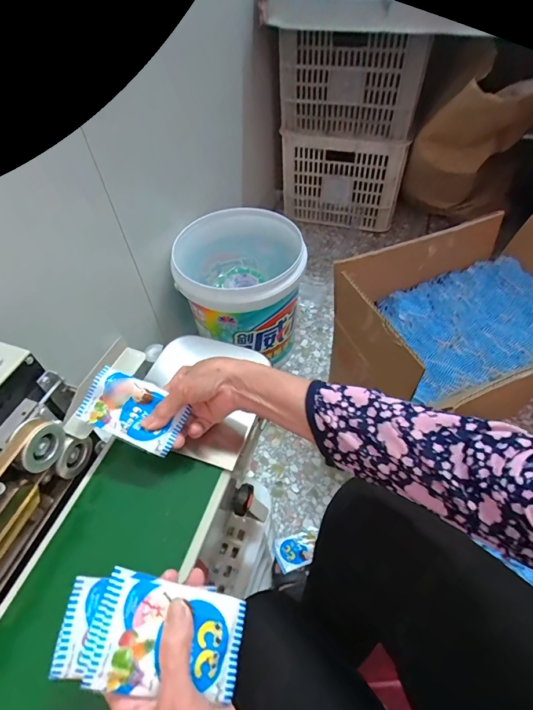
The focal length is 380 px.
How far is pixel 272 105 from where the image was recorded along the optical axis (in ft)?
3.892

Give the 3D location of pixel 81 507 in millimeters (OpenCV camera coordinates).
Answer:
(-223, 185, 466)

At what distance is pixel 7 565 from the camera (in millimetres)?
379

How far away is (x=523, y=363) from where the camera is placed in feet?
2.296

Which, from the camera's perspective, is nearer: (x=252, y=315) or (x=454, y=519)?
(x=454, y=519)

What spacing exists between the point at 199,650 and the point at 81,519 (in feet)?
0.837

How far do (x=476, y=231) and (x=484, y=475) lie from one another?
2.166ft

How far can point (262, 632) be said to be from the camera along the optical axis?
15.49 inches

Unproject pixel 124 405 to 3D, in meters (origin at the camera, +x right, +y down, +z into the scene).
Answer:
(-0.151, 0.053, 0.407)

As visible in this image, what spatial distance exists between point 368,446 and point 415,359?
0.307 meters

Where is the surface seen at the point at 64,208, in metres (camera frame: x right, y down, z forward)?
(-0.364, -0.264, 0.691)

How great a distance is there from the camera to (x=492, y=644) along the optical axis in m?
0.329

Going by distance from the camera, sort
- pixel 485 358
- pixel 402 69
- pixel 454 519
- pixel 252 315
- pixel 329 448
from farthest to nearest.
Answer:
pixel 402 69
pixel 252 315
pixel 485 358
pixel 329 448
pixel 454 519

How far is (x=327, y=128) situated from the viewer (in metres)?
1.202

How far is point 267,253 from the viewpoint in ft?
3.151

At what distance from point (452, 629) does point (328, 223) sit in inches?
51.60

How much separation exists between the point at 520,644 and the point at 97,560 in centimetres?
43.6

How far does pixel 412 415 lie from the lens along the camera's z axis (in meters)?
0.309

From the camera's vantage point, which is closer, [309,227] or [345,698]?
[345,698]

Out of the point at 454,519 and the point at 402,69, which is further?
the point at 402,69

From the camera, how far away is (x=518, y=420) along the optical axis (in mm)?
943

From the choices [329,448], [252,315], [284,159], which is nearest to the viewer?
[329,448]

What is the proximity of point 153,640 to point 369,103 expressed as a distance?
132.4 cm
